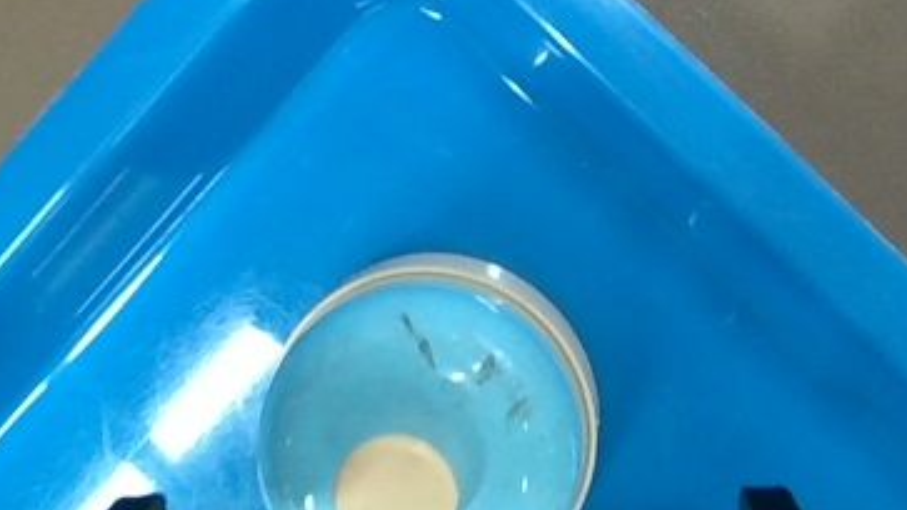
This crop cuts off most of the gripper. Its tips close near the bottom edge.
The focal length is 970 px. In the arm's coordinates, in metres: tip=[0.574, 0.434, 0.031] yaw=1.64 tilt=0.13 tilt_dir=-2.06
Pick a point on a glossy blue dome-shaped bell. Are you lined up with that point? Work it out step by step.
Glossy blue dome-shaped bell: pixel (431, 396)
Where the gripper would land: (453, 508)
Offset right in the picture ≈ -0.003 m
Offset up in the picture ≈ 0.020 m
Picture right, in the arm's axes = (cos(yaw), sin(yaw)) = (cos(1.64), sin(1.64)) = (-0.069, 0.998)
Picture up, in the arm's axes = (-sin(yaw), cos(yaw)) = (-0.998, -0.069)
Move = offset right × picture right + offset up × picture up = -0.003 × (-0.069, 0.998) + 0.020 × (-0.998, -0.069) = (-0.020, -0.004) m
New position = tip + move = (0.574, 0.434) + (-0.020, -0.004) = (0.554, 0.430) m
Length of the move = √((-0.020)² + (-0.004)²) = 0.02040 m
Lined up (within 0.02 m)? 0.02040 ≥ 0.02, so no
